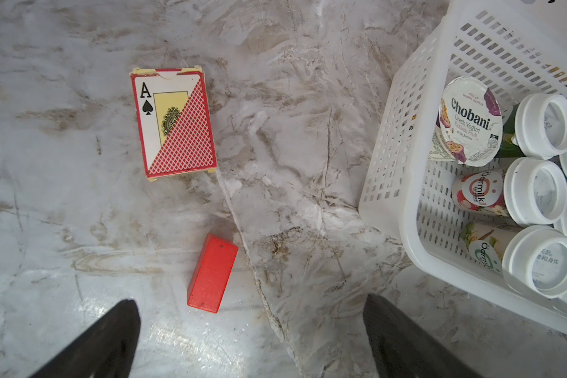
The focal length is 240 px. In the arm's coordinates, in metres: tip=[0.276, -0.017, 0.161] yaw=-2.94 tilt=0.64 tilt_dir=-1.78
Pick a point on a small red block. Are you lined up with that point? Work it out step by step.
Small red block: pixel (212, 269)
Going straight down, the gripper lands at: (214, 252)
Error right in the image ~ -0.002 m
Error up in the image ~ -0.013 m
Image right, in the arm's axes = (cos(yaw), sin(yaw)) = (cos(-2.94), sin(-2.94)) = (-0.980, -0.200)
Image up, in the arm's axes = (-sin(yaw), cos(yaw)) = (0.200, -0.980)
Move = error right * image right + error up * image up = -0.002 * (-0.980, -0.200) + (-0.013) * (0.200, -0.980) = (-0.001, 0.013) m
Target = tip + move = (0.276, -0.017) + (-0.001, 0.013) = (0.275, -0.004) m
Length of the move = sqrt((-0.001)**2 + 0.013**2) = 0.013 m
Lined up (within 0.02 m)? 0.013 < 0.02, so yes
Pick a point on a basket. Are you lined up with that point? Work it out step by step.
Basket: pixel (491, 42)
Going straight down, the gripper lands at: (214, 252)
Error right in the image ~ 0.263 m
Error up in the image ~ 0.191 m
Image right, in the arm's axes = (cos(yaw), sin(yaw)) = (cos(-2.94), sin(-2.94)) = (-0.980, -0.200)
Image up, in the arm's axes = (-sin(yaw), cos(yaw)) = (0.200, -0.980)
Move = error right * image right + error up * image up = 0.263 * (-0.980, -0.200) + 0.191 * (0.200, -0.980) = (-0.220, -0.240) m
Target = tip + move = (0.276, -0.017) + (-0.220, -0.240) = (0.056, -0.257) m
Length of the move = sqrt((-0.220)**2 + (-0.240)**2) = 0.326 m
Lined up (within 0.02 m)? 0.326 >= 0.02, so no
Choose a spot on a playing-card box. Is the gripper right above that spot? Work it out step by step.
Playing-card box: pixel (170, 92)
Going straight down, the gripper lands at: (214, 252)
Error right in the image ~ -0.043 m
Error up in the image ~ 0.136 m
Image right, in the arm's axes = (cos(yaw), sin(yaw)) = (cos(-2.94), sin(-2.94)) = (-0.980, -0.200)
Image up, in the arm's axes = (-sin(yaw), cos(yaw)) = (0.200, -0.980)
Move = error right * image right + error up * image up = -0.043 * (-0.980, -0.200) + 0.136 * (0.200, -0.980) = (0.069, -0.125) m
Target = tip + move = (0.276, -0.017) + (0.069, -0.125) = (0.345, -0.142) m
Length of the move = sqrt(0.069**2 + (-0.125)**2) = 0.143 m
Lined up (within 0.02 m)? 0.143 >= 0.02, so no
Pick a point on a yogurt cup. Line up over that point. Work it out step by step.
Yogurt cup: pixel (521, 193)
Going straight down, the gripper lands at: (214, 252)
Error right in the image ~ 0.302 m
Error up in the image ~ 0.051 m
Image right, in the arm's axes = (cos(yaw), sin(yaw)) = (cos(-2.94), sin(-2.94)) = (-0.980, -0.200)
Image up, in the arm's axes = (-sin(yaw), cos(yaw)) = (0.200, -0.980)
Move = error right * image right + error up * image up = 0.302 * (-0.980, -0.200) + 0.051 * (0.200, -0.980) = (-0.286, -0.110) m
Target = tip + move = (0.276, -0.017) + (-0.286, -0.110) = (-0.010, -0.127) m
Length of the move = sqrt((-0.286)**2 + (-0.110)**2) = 0.306 m
Already lined up (within 0.02 m)? 0.306 >= 0.02, so no
